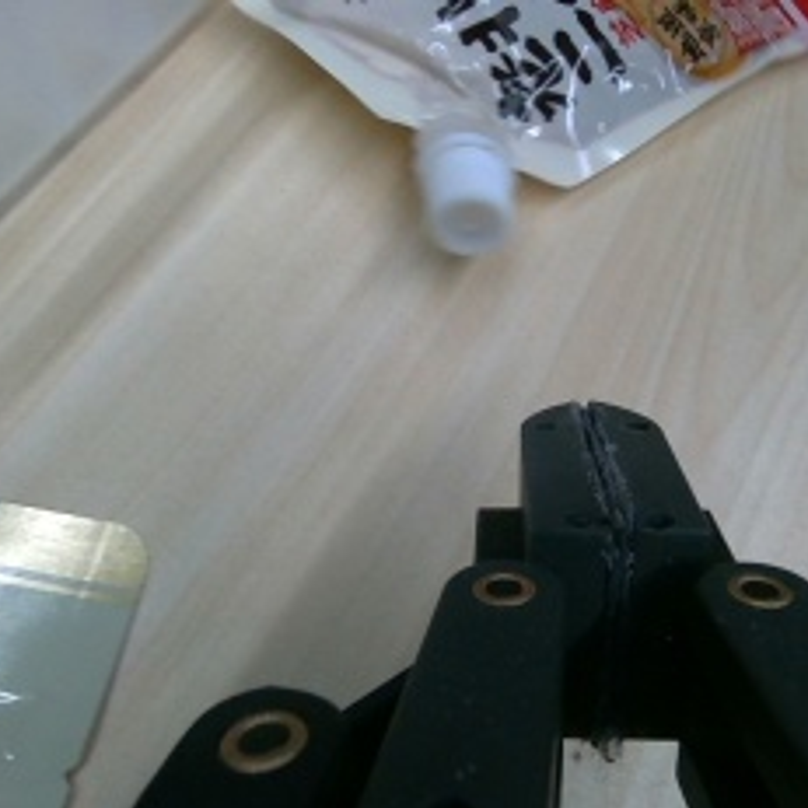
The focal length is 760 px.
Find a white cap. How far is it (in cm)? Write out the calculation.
Pixel: (463, 166)
Opposite edges: (465, 124), (465, 253)
Size in pixels = 253 - 124 = 129 px
Real size ≈ 3.0 cm
Distance = focal length · real size / size in pixels = 760 · 3.0 / 129 = 17.7 cm
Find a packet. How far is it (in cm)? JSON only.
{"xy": [536, 85], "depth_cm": 19.2}
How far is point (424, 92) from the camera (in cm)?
18.4
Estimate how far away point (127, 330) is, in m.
0.151
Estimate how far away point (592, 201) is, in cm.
18.7
